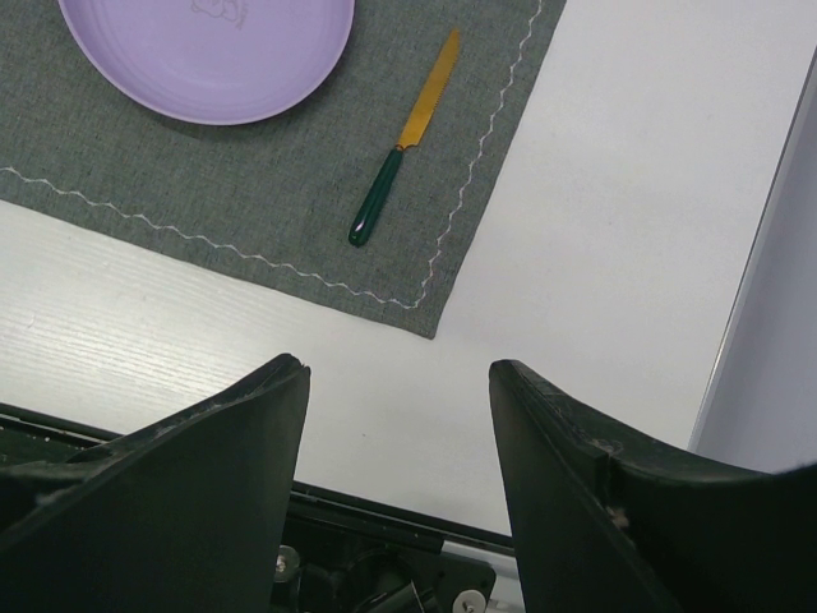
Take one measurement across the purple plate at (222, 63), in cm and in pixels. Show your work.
Actual size ≈ 16.3 cm
Edge pixels: (92, 62), (336, 62)
Apparent size = 336 - 92 = 244 px
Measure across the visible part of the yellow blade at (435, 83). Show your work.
Actual size ≈ 10.3 cm
Edge pixels: (406, 147), (458, 35)
Apparent size = sqrt((458 - 406)^2 + (147 - 35)^2) = 123 px
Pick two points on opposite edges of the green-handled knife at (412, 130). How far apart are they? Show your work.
Actual size ≈ 19.0 cm
Edge pixels: (353, 245), (459, 40)
Apparent size = sqrt((459 - 353)^2 + (245 - 40)^2) = 231 px
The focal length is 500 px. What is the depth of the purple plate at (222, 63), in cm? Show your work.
Depth = focal length * actual size / apparent size = 500 * 16.3 / 244 = 33.4 cm
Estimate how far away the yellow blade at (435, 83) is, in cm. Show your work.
Depth = focal length * actual size / apparent size = 500 * 10.3 / 123 = 41.9 cm
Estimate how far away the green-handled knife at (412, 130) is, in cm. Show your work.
Depth = focal length * actual size / apparent size = 500 * 19.0 / 231 = 41.1 cm
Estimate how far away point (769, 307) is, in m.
0.472
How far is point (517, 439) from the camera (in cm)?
11.6
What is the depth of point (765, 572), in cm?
4.2
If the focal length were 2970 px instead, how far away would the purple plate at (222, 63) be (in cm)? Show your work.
Depth = focal length * actual size / apparent size = 2970 * 16.3 / 244 = 198.4 cm
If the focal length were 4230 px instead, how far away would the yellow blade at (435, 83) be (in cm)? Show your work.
Depth = focal length * actual size / apparent size = 4230 * 10.3 / 123 = 354.2 cm
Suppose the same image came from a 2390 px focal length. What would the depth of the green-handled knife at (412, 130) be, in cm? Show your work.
Depth = focal length * actual size / apparent size = 2390 * 19.0 / 231 = 196.6 cm
